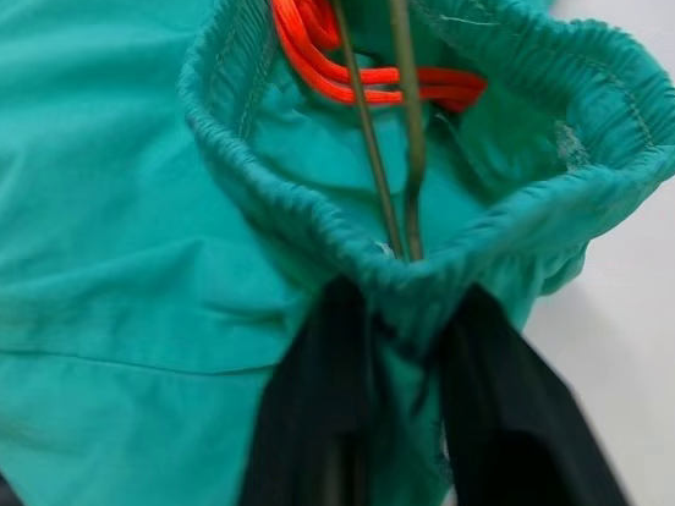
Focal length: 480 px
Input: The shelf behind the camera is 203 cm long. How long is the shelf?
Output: The shelf is 203 cm long.
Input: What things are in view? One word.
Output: Clothing
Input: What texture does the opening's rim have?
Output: Gathered and ruffled, with stitching
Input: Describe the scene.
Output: A teal garment with an elastic waistband lies on a white surface, with a bright orange cord inside the opening. Two black gripper fingers are at the near edge of the waistband, and two thin brownish rods extend across the opening.
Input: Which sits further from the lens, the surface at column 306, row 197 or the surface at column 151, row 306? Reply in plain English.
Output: The surface at column 151, row 306 is further away.
